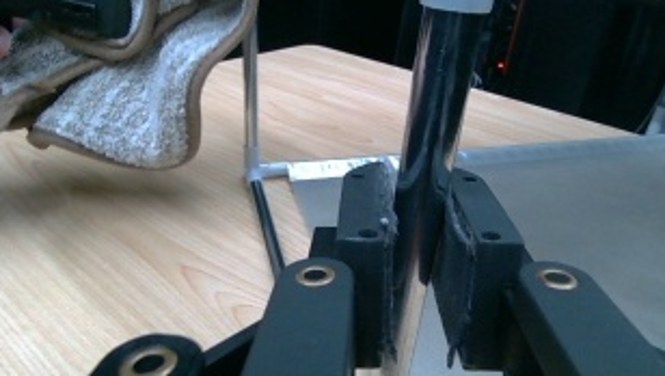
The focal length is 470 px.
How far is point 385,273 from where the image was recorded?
79 mm

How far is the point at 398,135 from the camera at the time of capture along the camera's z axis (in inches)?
18.09

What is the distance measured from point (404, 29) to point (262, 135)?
1.172 m

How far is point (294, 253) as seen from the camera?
291 millimetres

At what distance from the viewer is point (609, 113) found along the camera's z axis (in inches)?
65.18

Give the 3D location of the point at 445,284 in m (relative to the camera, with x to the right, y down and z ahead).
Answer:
(0.021, 0.018, 0.087)

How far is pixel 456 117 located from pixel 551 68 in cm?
180.4

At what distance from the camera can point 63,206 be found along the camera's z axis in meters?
0.327

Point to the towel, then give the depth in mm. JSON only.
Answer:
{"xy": [128, 68], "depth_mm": 295}

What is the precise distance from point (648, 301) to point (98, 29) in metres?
0.357

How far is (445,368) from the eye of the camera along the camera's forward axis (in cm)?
21.9

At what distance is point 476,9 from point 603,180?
387mm

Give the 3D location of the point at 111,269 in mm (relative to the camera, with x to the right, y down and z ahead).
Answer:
(-124, 46, 275)

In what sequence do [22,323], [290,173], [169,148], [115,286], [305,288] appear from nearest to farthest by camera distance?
[305,288] < [22,323] < [115,286] < [169,148] < [290,173]

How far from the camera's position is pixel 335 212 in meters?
0.332

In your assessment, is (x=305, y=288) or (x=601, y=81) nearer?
(x=305, y=288)

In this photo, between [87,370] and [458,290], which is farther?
[87,370]

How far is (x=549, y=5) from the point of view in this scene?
166.2cm
